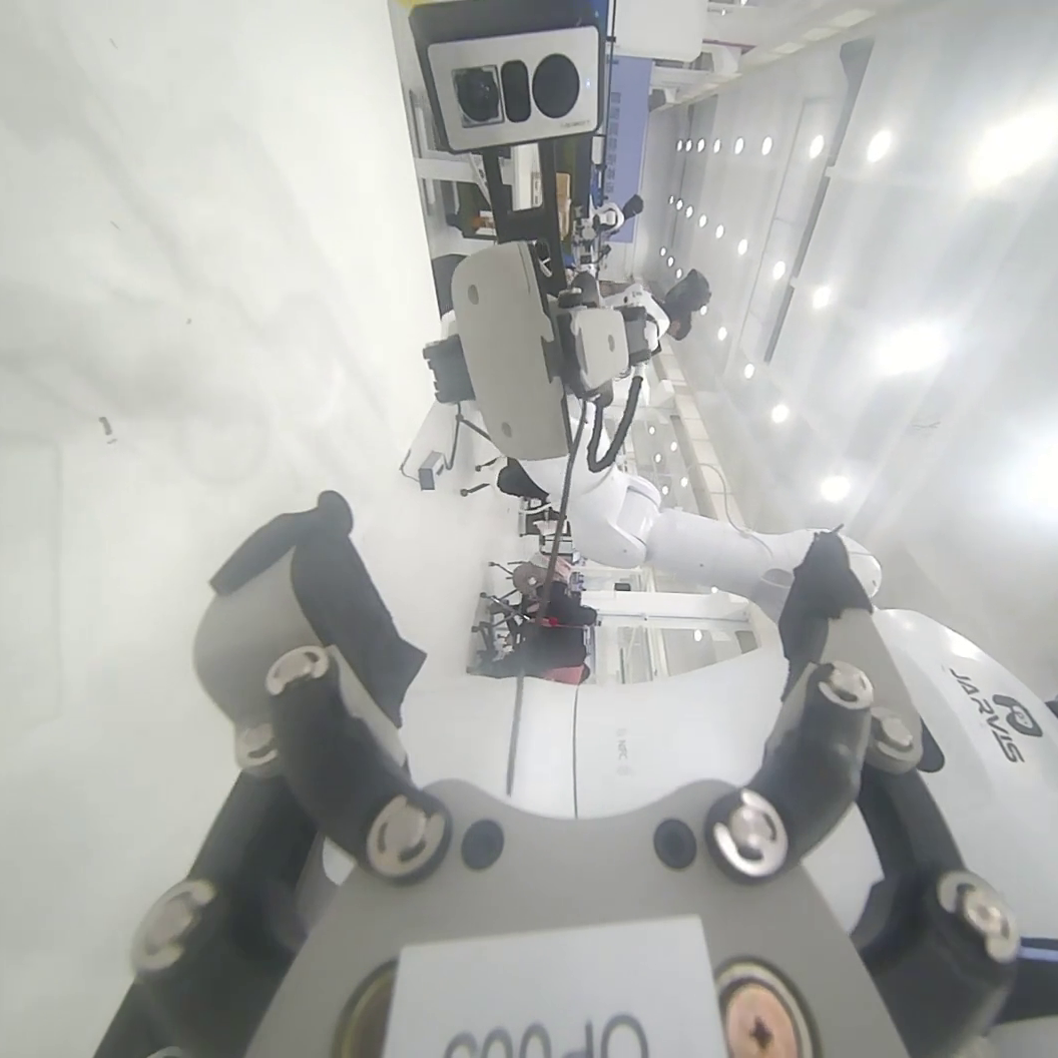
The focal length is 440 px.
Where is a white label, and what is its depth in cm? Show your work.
Location: (630, 990)
Endpoints: (395, 987), (713, 987)
Apparent size = 713 - 395 = 318 px
True size ≈ 3.5 cm
Depth = focal length · true size / apparent size = 440 · 3.5 / 318 = 4.8 cm
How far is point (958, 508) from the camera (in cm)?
401.4
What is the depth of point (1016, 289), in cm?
350.9
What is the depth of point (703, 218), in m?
6.03
